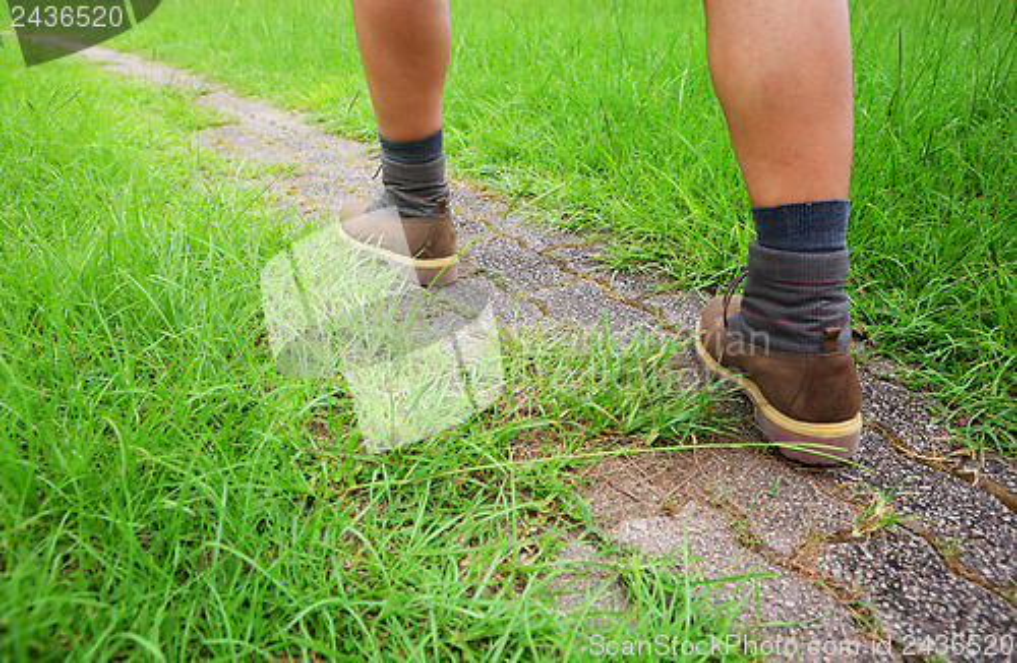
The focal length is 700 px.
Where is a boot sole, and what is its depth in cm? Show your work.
Position in the image: (792, 428)
Edges: (696, 352), (847, 458)
Size in pixels = sqrt((847 - 696)**2 + (458 - 352)**2) = 184 px
Physical size ~ 17.6 cm
Depth = focal length * physical size / size in pixels = 700 * 17.6 / 184 = 67.0 cm
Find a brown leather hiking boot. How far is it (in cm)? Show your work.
Position in the image: (788, 387)
Edges: (700, 318), (857, 442)
Size in pixels = sqrt((857 - 700)**2 + (442 - 318)**2) = 200 px
Physical size ~ 19.3 cm
Depth = focal length * physical size / size in pixels = 700 * 19.3 / 200 = 67.5 cm
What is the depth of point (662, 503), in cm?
62.8
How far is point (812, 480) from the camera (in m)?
0.660
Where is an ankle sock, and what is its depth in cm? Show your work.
Position in the image: (796, 279)
Edges: (786, 350), (812, 202)
Size in pixels = sqrt((812 - 786)**2 + (350 - 202)**2) = 150 px
Physical size ~ 14.3 cm
Depth = focal length * physical size / size in pixels = 700 * 14.3 / 150 = 66.7 cm
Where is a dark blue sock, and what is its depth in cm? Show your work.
Position in the image: (804, 226)
Edges: (757, 226), (847, 224)
Size in pixels = sqrt((847 - 757)**2 + (226 - 224)**2) = 90 px
Physical size ~ 8.2 cm
Depth = focal length * physical size / size in pixels = 700 * 8.2 / 90 = 63.8 cm
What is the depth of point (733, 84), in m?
0.626
